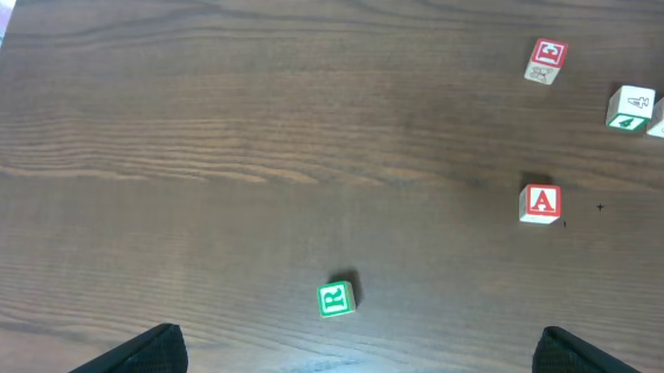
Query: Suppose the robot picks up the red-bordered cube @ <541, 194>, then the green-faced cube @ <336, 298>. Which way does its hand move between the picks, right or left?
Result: Left
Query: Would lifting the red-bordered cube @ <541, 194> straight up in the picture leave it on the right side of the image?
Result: Yes
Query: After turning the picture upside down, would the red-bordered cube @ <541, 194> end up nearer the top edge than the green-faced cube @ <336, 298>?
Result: No
